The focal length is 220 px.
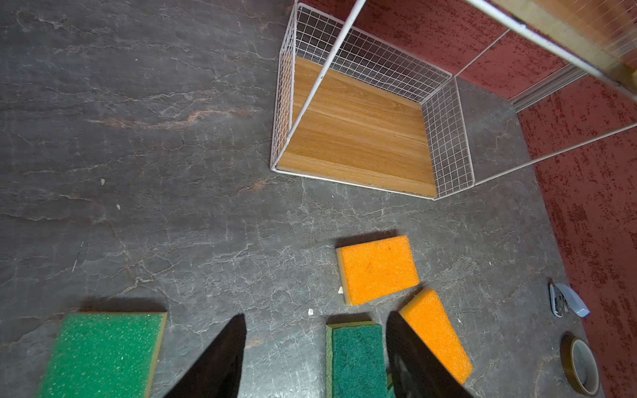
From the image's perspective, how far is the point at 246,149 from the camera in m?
0.30

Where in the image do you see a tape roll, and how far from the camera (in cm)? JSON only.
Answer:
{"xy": [581, 365], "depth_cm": 44.5}

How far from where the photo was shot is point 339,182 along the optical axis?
0.34 metres

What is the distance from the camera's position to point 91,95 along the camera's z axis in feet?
0.81

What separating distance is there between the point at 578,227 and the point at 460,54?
1.640ft

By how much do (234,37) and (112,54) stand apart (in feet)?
0.51

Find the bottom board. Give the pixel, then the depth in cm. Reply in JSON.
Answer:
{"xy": [355, 138], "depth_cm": 36.2}

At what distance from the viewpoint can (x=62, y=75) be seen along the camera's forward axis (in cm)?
24.2

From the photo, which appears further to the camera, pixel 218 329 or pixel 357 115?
pixel 357 115

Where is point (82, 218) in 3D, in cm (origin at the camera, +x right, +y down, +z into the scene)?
(-22.4, 1.9, 21.5)

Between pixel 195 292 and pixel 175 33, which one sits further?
pixel 175 33

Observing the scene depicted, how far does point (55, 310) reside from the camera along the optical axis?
0.19 m

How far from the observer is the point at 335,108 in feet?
1.19

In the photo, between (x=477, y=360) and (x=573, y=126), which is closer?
(x=477, y=360)

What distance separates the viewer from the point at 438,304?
1.076 ft

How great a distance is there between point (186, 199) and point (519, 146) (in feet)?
2.60

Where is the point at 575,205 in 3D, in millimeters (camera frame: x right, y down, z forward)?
(658, 19, 568)

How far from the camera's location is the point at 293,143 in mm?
312

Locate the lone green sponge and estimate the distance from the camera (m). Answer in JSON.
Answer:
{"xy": [103, 352], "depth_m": 0.182}

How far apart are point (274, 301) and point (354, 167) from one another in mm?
205
